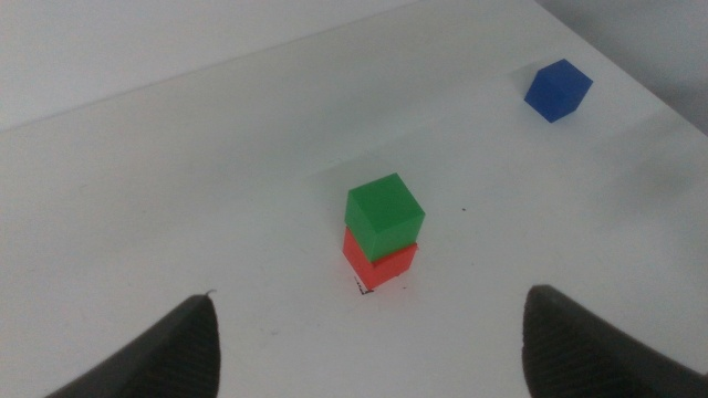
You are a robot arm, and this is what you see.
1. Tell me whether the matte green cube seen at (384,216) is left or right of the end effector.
Right, no doubt.
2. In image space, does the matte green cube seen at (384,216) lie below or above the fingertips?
In the picture, the matte green cube seen at (384,216) is above the fingertips.
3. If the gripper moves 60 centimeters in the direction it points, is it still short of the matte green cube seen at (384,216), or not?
no
